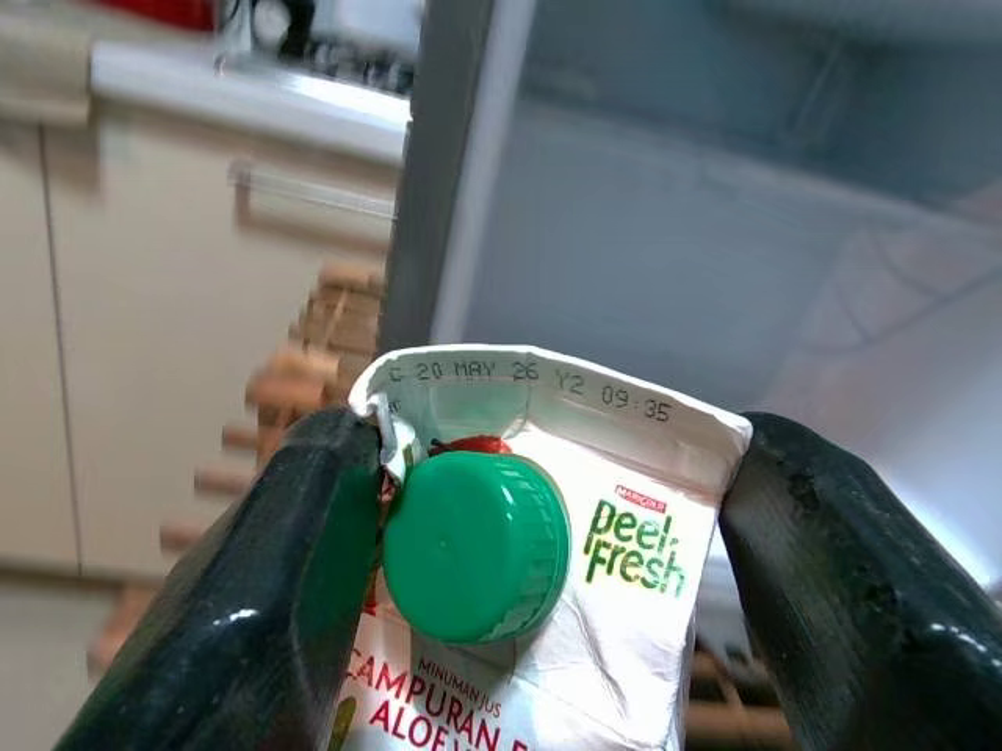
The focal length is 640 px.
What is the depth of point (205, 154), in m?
0.632
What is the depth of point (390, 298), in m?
0.253
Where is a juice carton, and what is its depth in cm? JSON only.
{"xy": [550, 549], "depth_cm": 8.5}
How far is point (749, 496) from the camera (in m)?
0.086
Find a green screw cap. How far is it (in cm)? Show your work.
Position in the image: (473, 546)
Opposite edges: (471, 644), (479, 451)
Apparent span = √((479 − 471)² + (644 − 451)²) = 193 px
Real span ≈ 2.5 cm
Distance from the camera = focal length × real span / apparent span = 640 × 2.5 / 193 = 8.3 cm
